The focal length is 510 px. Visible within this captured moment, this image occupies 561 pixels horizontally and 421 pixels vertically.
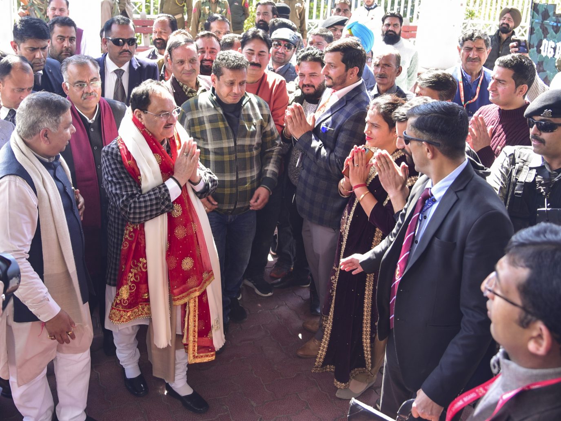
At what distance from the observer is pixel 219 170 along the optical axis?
398 cm

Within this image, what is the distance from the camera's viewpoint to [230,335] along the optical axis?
4264 millimetres

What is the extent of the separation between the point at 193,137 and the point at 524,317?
297 centimetres

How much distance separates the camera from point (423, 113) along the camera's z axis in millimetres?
2345

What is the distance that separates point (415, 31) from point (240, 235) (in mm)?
11526

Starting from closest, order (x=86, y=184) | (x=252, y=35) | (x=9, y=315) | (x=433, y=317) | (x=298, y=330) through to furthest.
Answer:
(x=433, y=317), (x=9, y=315), (x=86, y=184), (x=298, y=330), (x=252, y=35)

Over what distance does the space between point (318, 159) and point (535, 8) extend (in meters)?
8.43

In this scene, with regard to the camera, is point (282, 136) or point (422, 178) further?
point (282, 136)

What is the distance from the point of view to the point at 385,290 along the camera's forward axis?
8.82ft

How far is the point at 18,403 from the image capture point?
9.48 feet

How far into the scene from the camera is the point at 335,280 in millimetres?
3528

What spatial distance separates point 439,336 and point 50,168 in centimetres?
227

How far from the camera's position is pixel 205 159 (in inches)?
156

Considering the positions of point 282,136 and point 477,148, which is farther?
point 282,136

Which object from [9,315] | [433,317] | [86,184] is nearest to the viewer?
[433,317]

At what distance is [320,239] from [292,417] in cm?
127

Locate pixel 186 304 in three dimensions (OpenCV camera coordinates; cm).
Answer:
(-62, 62, 334)

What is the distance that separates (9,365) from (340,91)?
280cm

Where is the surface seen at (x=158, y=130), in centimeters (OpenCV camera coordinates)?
(-77, -50, 320)

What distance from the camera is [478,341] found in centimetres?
212

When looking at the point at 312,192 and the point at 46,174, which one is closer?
the point at 46,174

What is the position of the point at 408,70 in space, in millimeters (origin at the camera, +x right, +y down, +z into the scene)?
(1804, -1978, 7263)

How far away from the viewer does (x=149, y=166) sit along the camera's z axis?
3115 millimetres
